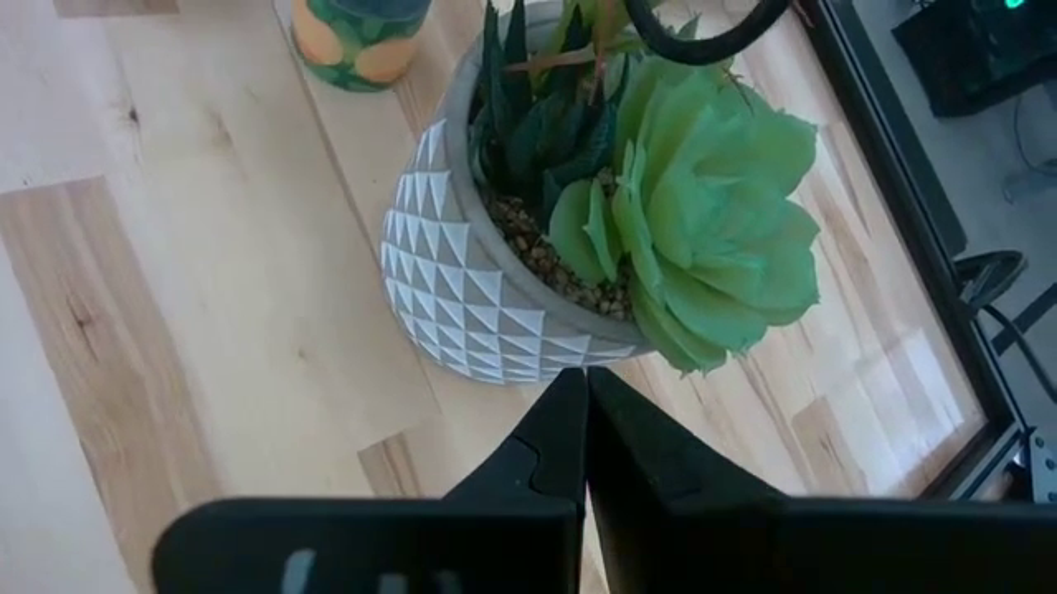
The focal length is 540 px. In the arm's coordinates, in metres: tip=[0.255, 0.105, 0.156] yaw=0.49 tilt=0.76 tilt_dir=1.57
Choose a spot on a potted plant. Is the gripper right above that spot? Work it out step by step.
Potted plant: at (600, 233)
Where the gripper would land: (410, 432)
Offset right in the image ≈ 0.015 m
Offset up in the image ≈ 0.044 m
Image right, in the arm's axes = (cos(yaw), sin(yaw)) = (cos(0.49), sin(0.49)) = (0.882, 0.471)
Image up, in the arm's axes = (-sin(yaw), cos(yaw)) = (-0.471, 0.882)
Move = offset right * image right + offset up * image up = 0.015 * (0.882, 0.471) + 0.044 * (-0.471, 0.882) = (-0.007, 0.046) m
Target = tip + move = (0.255, 0.105) + (-0.007, 0.046) = (0.248, 0.151) m
Distance to move = sqrt((-0.007)^2 + 0.046^2) = 0.047 m
Lined up (within 0.02 m)? 0.047 >= 0.02, so no
